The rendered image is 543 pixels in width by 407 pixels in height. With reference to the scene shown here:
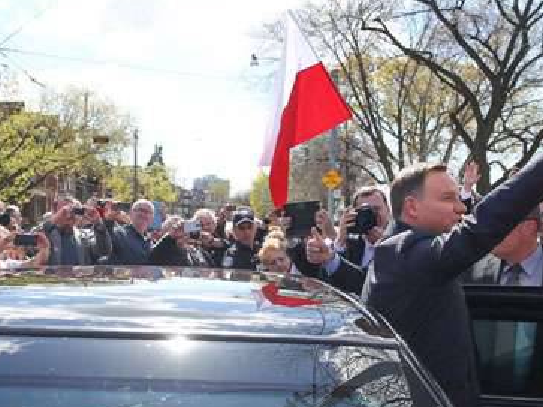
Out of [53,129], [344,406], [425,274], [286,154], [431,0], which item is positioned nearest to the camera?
[344,406]

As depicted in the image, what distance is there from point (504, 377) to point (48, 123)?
4458 centimetres

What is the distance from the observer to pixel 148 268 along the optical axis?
3394 millimetres

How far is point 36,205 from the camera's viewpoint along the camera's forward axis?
7923cm

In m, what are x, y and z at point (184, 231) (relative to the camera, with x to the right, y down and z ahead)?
(-0.81, 0.26, 8.50)

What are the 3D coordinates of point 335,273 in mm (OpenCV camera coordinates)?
(345, 373, 4910)

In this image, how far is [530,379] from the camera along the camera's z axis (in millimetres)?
3903

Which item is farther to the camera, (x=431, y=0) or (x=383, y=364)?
(x=431, y=0)

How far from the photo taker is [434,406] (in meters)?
2.31

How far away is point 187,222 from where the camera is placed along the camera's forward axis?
9.93 metres

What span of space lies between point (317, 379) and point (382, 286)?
44.7 inches

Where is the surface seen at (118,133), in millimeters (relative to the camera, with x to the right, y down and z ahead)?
(-8757, -3992, 52579)

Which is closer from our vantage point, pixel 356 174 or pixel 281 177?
pixel 281 177

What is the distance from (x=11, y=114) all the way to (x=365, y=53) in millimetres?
19934

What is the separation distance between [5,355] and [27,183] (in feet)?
151

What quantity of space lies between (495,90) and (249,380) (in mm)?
25933

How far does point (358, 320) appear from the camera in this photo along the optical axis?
262 cm

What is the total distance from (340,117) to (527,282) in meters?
2.73

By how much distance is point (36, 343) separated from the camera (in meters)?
2.28

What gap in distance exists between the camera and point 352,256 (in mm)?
6622

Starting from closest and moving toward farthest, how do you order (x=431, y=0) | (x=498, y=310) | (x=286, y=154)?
1. (x=498, y=310)
2. (x=286, y=154)
3. (x=431, y=0)

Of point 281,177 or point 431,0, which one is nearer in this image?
point 281,177

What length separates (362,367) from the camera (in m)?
2.34
